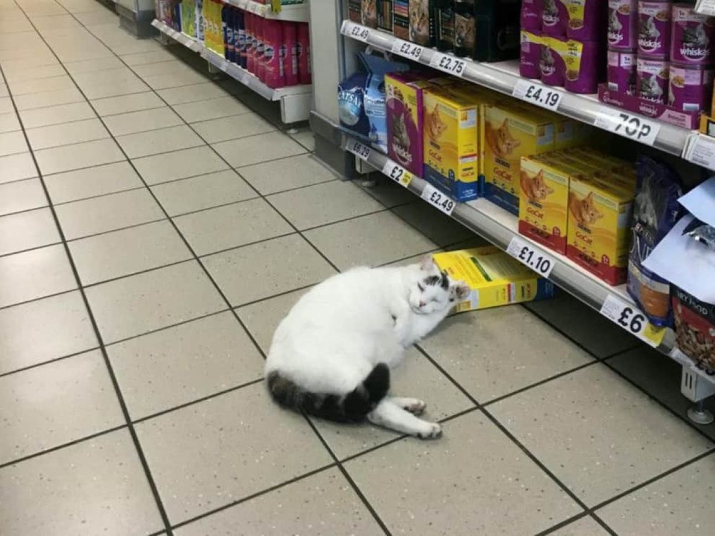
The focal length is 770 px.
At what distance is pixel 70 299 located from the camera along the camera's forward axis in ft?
8.93

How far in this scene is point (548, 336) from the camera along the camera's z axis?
2358mm

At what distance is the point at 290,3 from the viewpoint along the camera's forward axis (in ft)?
12.7

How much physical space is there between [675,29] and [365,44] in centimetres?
188

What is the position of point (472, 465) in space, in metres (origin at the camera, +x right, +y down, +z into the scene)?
(0.28, 0.48, 1.87)

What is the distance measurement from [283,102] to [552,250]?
2213mm

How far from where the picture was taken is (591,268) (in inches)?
85.1

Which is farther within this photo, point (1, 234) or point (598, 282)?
point (1, 234)

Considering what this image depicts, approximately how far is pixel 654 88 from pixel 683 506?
3.14 feet

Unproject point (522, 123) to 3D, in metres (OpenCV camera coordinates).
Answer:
(0.51, -0.45, 2.39)

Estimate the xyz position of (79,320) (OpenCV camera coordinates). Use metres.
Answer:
(-0.93, 0.18, 2.59)

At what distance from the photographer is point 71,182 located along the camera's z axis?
3761 mm

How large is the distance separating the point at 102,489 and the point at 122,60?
491cm

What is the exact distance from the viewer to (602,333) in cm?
235

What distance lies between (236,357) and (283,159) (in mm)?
1749

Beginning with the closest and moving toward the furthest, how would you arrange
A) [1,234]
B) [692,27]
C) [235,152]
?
[692,27] < [1,234] < [235,152]

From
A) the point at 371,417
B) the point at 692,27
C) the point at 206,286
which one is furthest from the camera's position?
the point at 206,286

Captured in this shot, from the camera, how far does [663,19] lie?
1744 millimetres

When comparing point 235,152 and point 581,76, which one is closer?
point 581,76

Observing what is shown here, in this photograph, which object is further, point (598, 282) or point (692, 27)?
point (598, 282)

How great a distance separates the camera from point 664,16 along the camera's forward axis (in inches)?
68.5

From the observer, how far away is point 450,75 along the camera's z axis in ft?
9.82

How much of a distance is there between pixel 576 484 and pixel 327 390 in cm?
63
